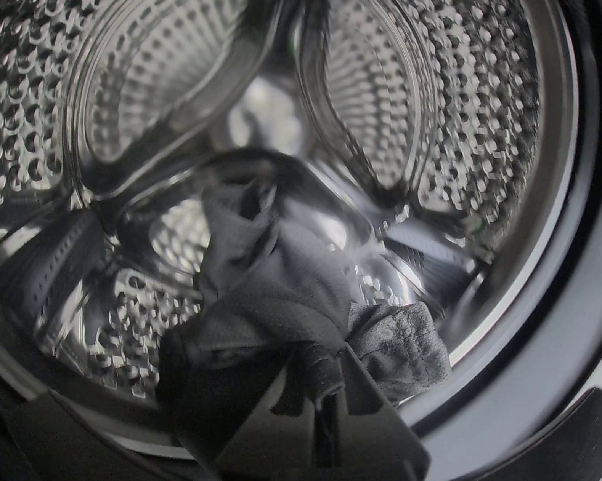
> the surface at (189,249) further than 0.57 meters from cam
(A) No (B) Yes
(A) No
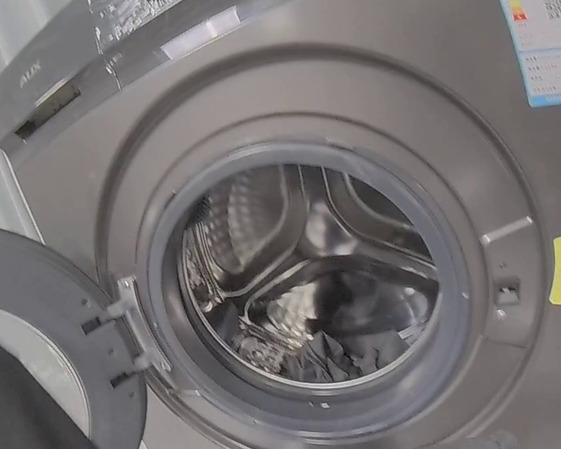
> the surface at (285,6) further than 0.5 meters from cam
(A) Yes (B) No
(B) No
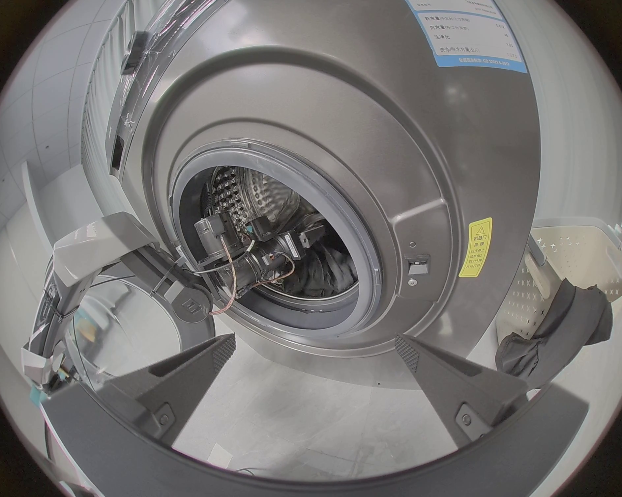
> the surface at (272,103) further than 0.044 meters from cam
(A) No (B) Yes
(B) Yes
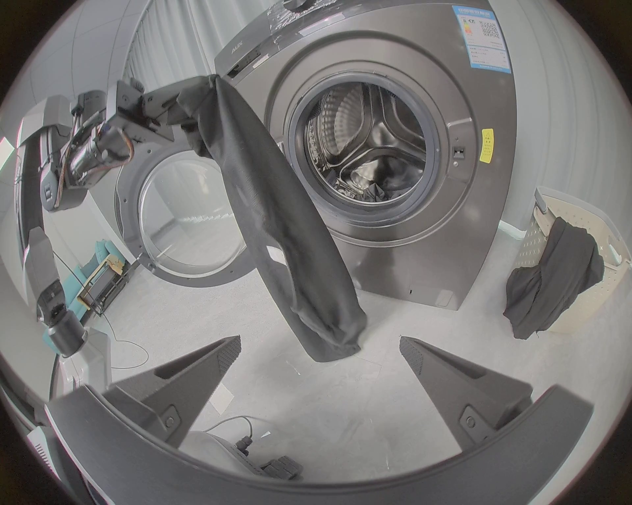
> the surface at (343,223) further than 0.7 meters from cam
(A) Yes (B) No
(B) No
